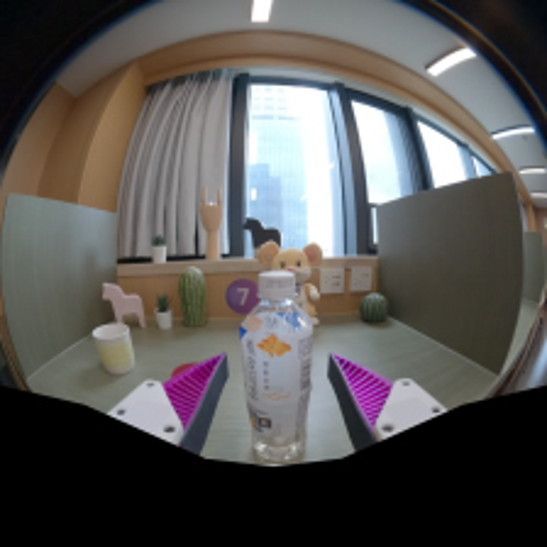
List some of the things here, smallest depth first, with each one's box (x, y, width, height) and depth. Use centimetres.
1. clear plastic bottle: [239, 271, 74, 193], 14.9 cm
2. white yellow cup: [93, 322, 41, 52], 29.7 cm
3. pink horse figurine: [103, 283, 44, 44], 54.0 cm
4. small potted plant: [156, 295, 17, 35], 58.7 cm
5. tall green cactus: [178, 266, 30, 61], 60.0 cm
6. round green cactus: [359, 293, 29, 29], 61.1 cm
7. mouse plush toy: [259, 242, 63, 83], 62.5 cm
8. small potted plant: [151, 234, 15, 30], 66.4 cm
9. purple number sign: [225, 278, 34, 35], 70.6 cm
10. wooden hand model: [200, 188, 22, 71], 74.7 cm
11. black horse figurine: [244, 217, 37, 37], 75.0 cm
12. gray curtain: [117, 68, 117, 188], 88.4 cm

